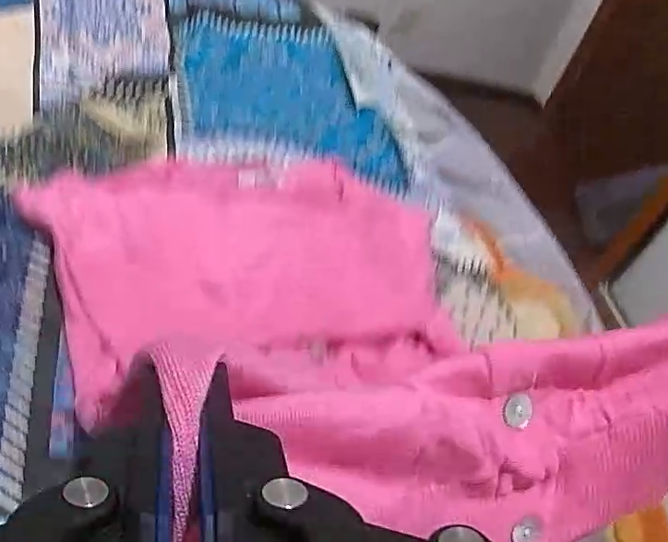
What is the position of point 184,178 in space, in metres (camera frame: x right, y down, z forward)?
(-0.120, -0.076, 0.446)

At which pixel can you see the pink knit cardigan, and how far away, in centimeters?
(241, 253), 38.2 centimeters

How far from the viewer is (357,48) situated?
80.3cm

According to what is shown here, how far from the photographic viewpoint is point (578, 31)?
2133mm

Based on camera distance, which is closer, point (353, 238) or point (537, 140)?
point (353, 238)

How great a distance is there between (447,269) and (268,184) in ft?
0.622

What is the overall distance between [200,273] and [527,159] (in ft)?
6.465

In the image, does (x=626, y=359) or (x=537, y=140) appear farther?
(x=537, y=140)

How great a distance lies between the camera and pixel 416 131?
73.7cm

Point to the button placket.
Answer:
(517, 409)

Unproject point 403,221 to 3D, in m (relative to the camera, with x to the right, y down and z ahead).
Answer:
(0.061, -0.041, 0.486)

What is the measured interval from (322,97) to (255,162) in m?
0.226

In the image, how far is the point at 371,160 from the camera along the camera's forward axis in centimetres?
61.7

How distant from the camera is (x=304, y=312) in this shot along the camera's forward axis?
1.221 ft

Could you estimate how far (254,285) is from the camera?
367 mm

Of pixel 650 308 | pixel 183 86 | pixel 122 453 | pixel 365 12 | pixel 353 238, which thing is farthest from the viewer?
pixel 365 12

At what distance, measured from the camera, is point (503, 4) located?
6.416 feet

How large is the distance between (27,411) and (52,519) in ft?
0.771

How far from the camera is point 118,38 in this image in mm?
588
